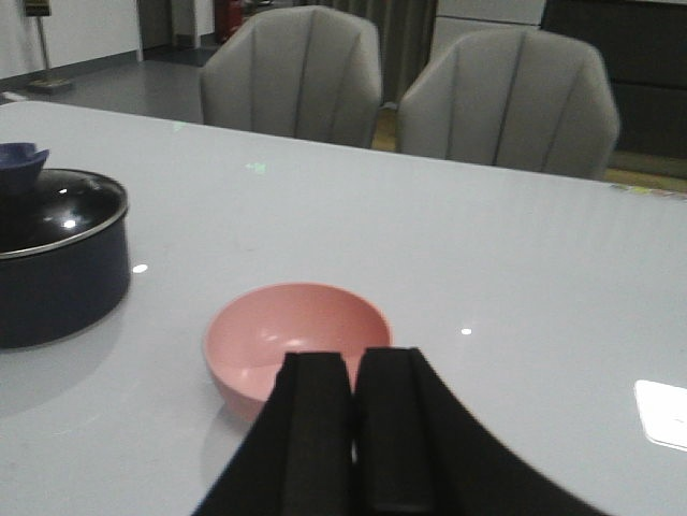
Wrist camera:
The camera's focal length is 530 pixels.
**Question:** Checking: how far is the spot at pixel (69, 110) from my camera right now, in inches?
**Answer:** Estimated at 40.2 inches.

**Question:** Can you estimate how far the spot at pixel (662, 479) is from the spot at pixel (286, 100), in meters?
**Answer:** approx 1.247 meters

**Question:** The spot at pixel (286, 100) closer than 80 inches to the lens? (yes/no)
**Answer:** Yes.

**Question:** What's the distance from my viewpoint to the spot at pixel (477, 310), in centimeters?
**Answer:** Roughly 51.6 centimeters from the viewpoint.

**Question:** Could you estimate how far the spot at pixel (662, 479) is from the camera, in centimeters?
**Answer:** Roughly 35.8 centimeters.

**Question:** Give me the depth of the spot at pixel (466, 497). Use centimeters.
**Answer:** That's 7.1 centimeters.

